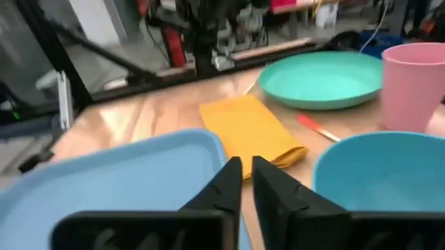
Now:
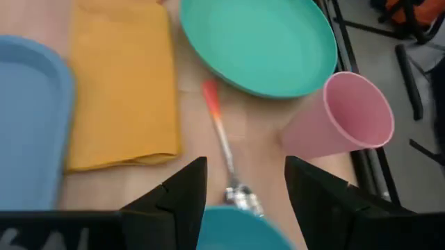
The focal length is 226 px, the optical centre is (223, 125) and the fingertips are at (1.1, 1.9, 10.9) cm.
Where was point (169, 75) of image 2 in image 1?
[274, 118]
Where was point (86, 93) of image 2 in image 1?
[228, 143]
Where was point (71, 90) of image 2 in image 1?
[220, 143]
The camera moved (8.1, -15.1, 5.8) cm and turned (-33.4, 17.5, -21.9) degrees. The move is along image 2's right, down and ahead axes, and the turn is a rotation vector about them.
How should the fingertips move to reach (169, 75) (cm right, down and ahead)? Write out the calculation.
In image 1: (274, 118)
Lens distortion: small
Corrected for the turn = (274, 118) rotated by (33.4, -17.5, 21.9) degrees = (234, -18)
Parallax in y = -18 - 75 = -93 px
Pixels from centre = -18 - 125 = -143 px
Depth = (focal length · move down - pixels from centre · move ahead) / parallax = (226 · (-15.1) - (-143) · 5.8) / (-93) = (-3412.6 - (-829.4)) / (-93) = -2583.2 / (-93) = 27.8 cm
Right of the camera = (x - centre x) · depth / focal length = (169 - 223) · 27.8 / 226 = -6.6 cm
Down from the camera = (y - centre y) · depth / focal length = (75 - 125) · 27.8 / 226 = -6.2 cm
Offset = (right, down, depth) - fingertips = (-6.6, -6.2, 27.8) - (1.1, 1.9, 10.9) = (-7.7, -8.1, 16.9) cm
Between the fingers? no
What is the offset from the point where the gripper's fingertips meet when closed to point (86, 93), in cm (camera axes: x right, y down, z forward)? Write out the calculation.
In image 1: (228, 143)
Lens distortion: small
Corrected for the turn = (228, 143) rotated by (33.4, -17.5, 21.9) degrees = (173, -14)
Parallax in y = -14 - 93 = -107 px
Pixels from centre = -14 - 125 = -139 px
Depth = (focal length · move down - pixels from centre · move ahead) / parallax = (226 · (-15.1) - (-139) · 5.8) / (-107) = (-3412.6 - (-806.2)) / (-107) = -2606.4 / (-107) = 24.4 cm
Right of the camera ≈ -15.0 cm
Down from the camera ≈ -3.5 cm
Offset = (right, down, depth) - fingertips = (-15.0, -3.5, 24.4) - (1.1, 1.9, 10.9) = (-16.1, -5.4, 13.5) cm
Between the fingers? no
